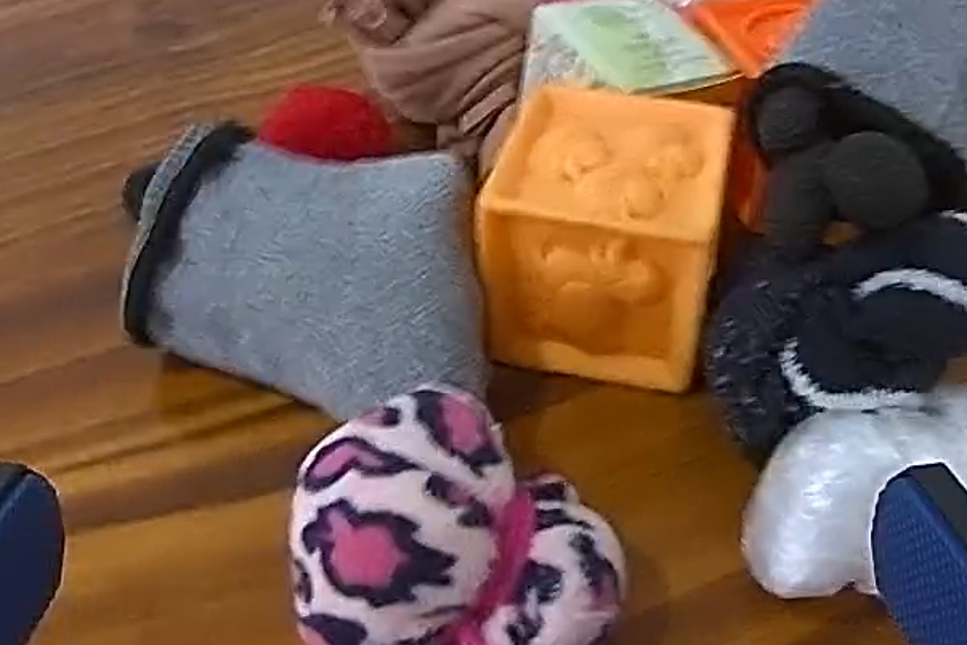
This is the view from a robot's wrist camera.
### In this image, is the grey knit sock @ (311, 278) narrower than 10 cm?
yes

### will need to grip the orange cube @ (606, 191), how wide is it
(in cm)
I'd estimate 5.5 cm.

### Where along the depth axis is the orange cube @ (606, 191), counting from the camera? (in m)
Somewhere near 0.228 m.

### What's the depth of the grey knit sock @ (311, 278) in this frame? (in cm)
Estimated at 23.4 cm.

